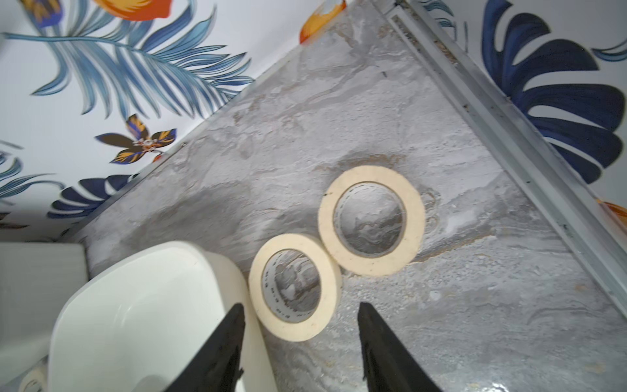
Query: Quick one: in the hand's frame, is the cream art tape roll at column 295, row 325 up or down from the tool line, and how far in inches? Number only. Count up as positive.
Result: -6.2
Query: Please say if the cream art tape roll at column 295, row 325 is on the left or right of the tool.
Result: left
Query: Along the gripper's axis, how far is the cream art tape roll at column 295, row 325 ahead of the jaws in inches? Number only.
Result: 4.0
